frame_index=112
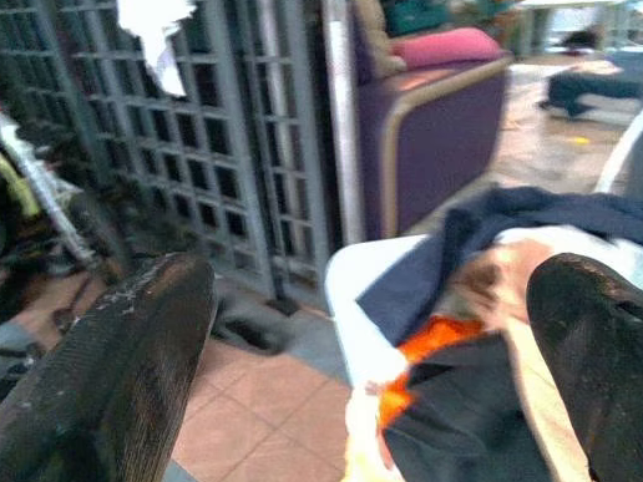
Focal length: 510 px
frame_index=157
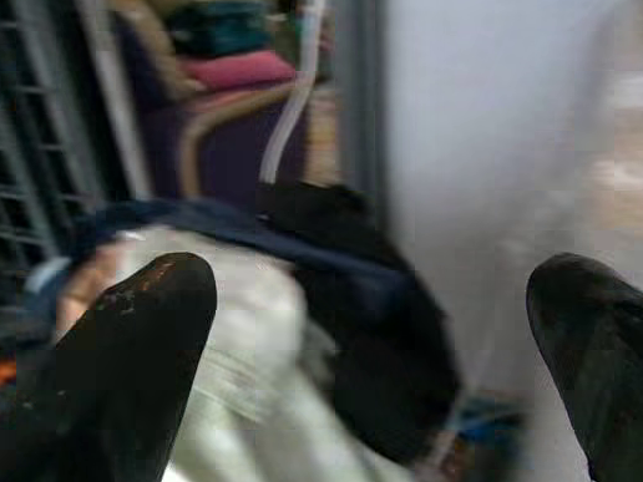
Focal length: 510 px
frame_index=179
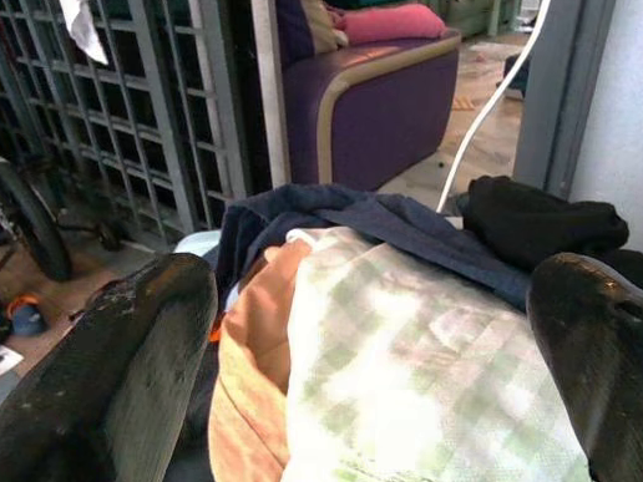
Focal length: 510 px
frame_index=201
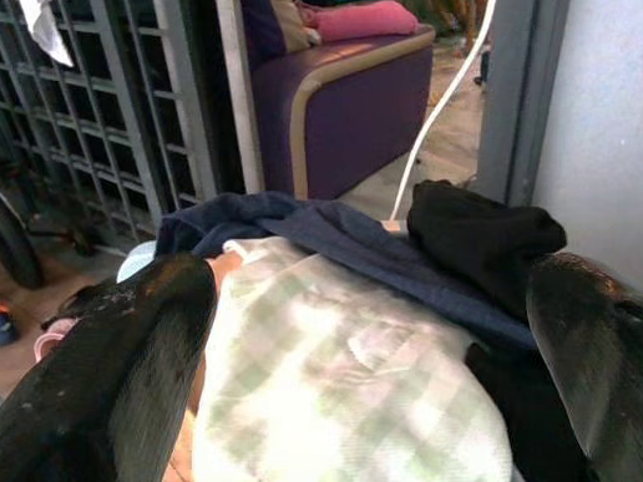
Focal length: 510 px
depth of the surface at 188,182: Approx. 121.3 centimetres.
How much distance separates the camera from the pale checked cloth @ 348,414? Approx. 19.9 centimetres.
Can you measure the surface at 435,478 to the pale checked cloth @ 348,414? Approx. 4.0 centimetres.
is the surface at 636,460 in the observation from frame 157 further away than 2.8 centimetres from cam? Yes.
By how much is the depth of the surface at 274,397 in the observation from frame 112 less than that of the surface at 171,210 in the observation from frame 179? 26.6 centimetres.
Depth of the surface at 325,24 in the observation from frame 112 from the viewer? Approx. 110.5 centimetres.
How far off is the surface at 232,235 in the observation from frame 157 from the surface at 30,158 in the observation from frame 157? Approx. 86.2 centimetres.
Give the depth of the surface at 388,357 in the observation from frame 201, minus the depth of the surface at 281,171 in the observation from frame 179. -103.7 centimetres.
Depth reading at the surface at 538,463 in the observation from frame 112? Approx. 23.0 centimetres.
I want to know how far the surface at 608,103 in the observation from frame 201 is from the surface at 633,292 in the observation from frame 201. Approx. 68.1 centimetres.
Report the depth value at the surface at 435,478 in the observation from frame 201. Approx. 17.7 centimetres.
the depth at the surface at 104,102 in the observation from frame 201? Approx. 124.2 centimetres.
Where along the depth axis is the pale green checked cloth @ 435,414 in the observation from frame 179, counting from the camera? Approx. 19.6 centimetres.
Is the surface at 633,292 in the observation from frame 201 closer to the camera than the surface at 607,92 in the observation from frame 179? Yes.
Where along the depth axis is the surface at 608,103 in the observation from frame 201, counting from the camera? Approx. 64.7 centimetres.
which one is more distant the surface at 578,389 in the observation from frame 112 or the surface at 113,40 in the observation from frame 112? The surface at 113,40 in the observation from frame 112.
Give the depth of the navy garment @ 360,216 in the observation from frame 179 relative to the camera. Approx. 33.6 centimetres.
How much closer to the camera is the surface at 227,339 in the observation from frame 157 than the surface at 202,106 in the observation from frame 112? 99.9 centimetres.
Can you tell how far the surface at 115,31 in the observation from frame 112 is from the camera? Approx. 135.6 centimetres.
